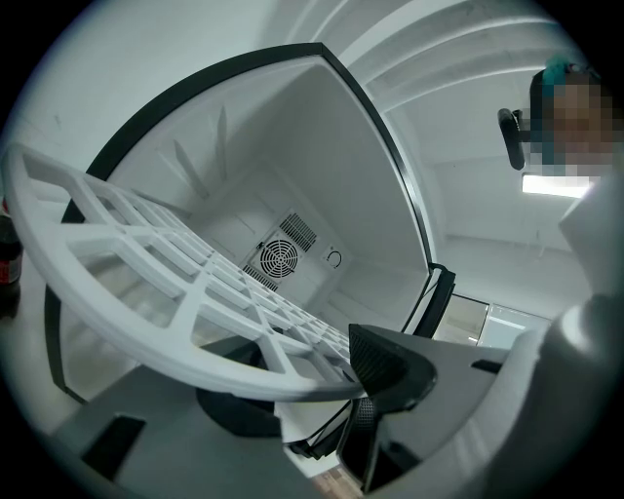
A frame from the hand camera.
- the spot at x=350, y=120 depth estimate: 0.121 m
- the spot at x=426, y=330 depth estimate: 0.204 m
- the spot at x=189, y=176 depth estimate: 0.109 m
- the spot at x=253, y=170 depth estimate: 0.246 m
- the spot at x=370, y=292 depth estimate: 0.308 m
